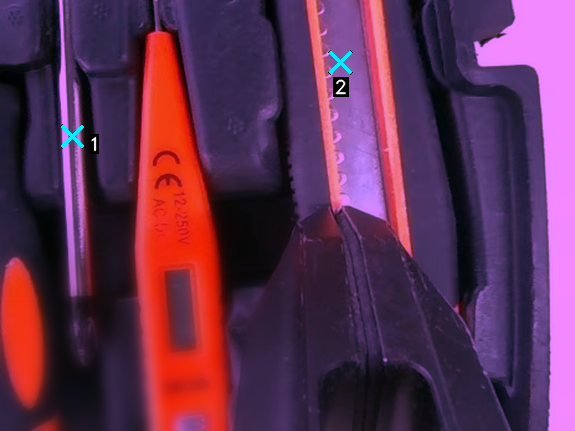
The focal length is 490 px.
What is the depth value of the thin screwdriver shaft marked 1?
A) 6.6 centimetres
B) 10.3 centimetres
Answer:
B)
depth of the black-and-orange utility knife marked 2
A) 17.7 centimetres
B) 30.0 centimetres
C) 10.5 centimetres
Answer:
C)
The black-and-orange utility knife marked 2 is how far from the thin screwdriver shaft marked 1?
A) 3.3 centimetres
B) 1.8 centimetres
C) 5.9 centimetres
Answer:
C)
